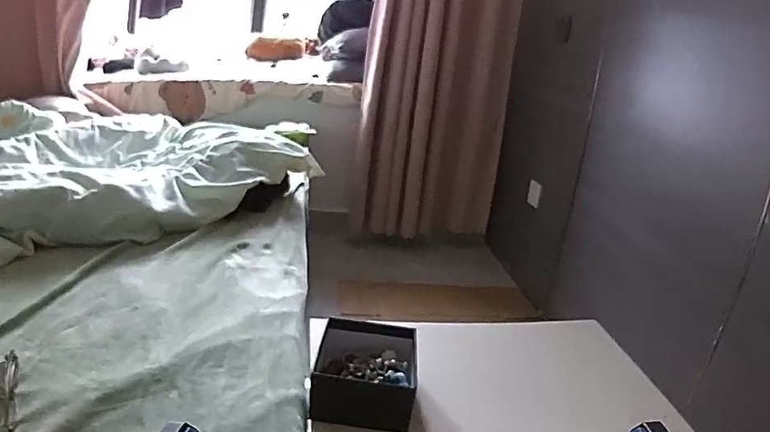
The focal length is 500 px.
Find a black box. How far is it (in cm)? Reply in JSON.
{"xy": [346, 401], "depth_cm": 46.9}
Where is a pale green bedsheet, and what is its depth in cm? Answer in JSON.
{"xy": [130, 339], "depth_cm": 54.9}
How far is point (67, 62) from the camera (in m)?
1.48
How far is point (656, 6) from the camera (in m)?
1.02
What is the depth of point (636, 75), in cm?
114.4
